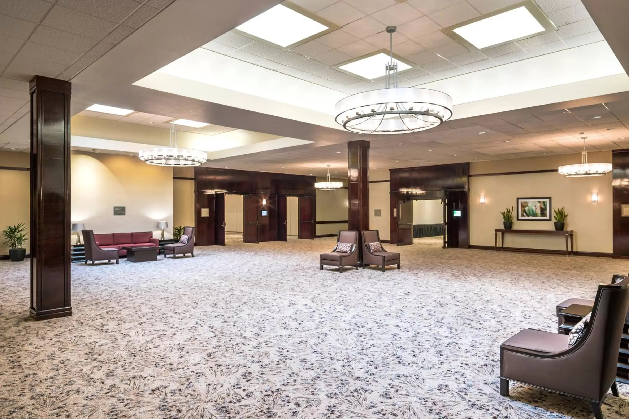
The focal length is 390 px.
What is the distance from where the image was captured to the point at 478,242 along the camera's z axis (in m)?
15.9

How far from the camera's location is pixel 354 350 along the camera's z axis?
438cm

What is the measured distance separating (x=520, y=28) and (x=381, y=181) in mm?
13888

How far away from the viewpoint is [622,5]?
11.7 ft

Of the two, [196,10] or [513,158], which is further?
[513,158]

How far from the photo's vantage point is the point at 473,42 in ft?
19.9

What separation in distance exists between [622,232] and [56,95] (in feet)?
50.7

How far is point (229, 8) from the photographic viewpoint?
3.75 m

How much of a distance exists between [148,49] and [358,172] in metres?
6.69

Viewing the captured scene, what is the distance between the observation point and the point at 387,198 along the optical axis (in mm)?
19250

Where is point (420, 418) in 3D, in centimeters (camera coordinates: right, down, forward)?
(80, 157, 296)

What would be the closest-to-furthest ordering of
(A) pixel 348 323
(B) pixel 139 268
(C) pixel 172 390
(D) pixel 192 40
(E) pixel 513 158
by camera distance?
(C) pixel 172 390, (D) pixel 192 40, (A) pixel 348 323, (B) pixel 139 268, (E) pixel 513 158

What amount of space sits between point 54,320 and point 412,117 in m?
6.32

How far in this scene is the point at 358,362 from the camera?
404 centimetres

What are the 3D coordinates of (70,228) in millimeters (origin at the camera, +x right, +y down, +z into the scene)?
(-3646, 284, 5871)

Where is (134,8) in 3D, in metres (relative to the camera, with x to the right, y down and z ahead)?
(-1.71, -1.91, 3.73)

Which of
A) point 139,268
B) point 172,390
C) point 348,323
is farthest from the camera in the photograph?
point 139,268

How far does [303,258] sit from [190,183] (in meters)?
6.90

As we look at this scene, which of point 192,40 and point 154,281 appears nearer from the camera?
point 192,40

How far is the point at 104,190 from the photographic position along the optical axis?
13117 mm

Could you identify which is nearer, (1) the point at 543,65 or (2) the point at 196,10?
(2) the point at 196,10

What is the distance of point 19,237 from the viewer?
40.6 feet

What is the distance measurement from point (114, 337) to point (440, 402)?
3859mm
